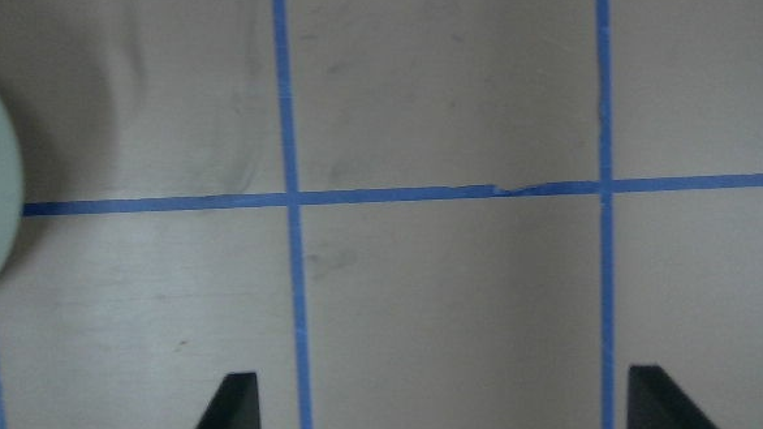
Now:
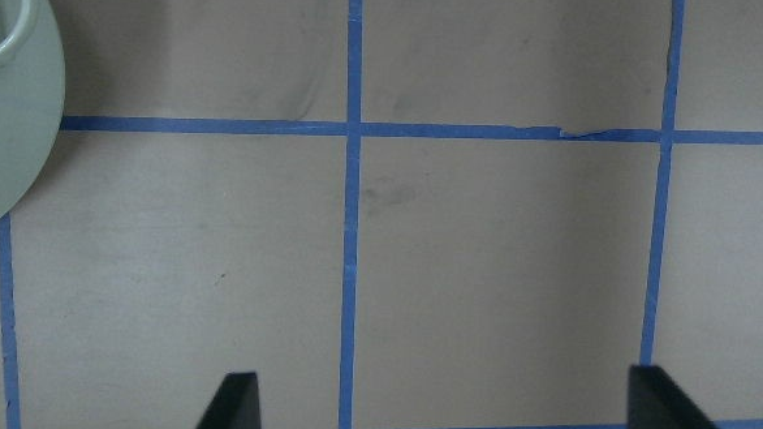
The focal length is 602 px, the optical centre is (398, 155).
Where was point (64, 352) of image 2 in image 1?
[46, 417]
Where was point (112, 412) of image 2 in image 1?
out of view
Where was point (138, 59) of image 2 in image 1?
[91, 148]
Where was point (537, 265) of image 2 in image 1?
[484, 320]
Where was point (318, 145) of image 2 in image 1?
[260, 216]
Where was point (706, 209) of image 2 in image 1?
[655, 256]
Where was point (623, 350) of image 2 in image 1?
[582, 402]
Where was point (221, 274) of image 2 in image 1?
[181, 341]
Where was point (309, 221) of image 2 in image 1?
[257, 287]
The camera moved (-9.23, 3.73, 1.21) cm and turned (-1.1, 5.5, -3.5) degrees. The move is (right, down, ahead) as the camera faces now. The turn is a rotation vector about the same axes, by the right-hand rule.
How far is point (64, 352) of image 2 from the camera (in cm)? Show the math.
In image 1: (46, 417)
Lens distortion: small
Corrected for the turn = (46, 417) rotated by (1.1, -5.5, 3.5) degrees = (-49, 395)
Parallax in x = -49 − 64 = -113 px
Pixels from centre = -49 − 398 = -447 px
Depth = (focal length × move right − pixels from centre × move ahead) ÷ parallax = (602 × (-9.23) − (-447) × 1.21) ÷ (-113) = (-5556.46 − (-540.87)) ÷ (-113) = -5015.59 ÷ (-113) = 44.4 cm
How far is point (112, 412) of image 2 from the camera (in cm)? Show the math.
In image 1: out of view, so can't triangulate
Estimated depth ≈ 44.5 cm
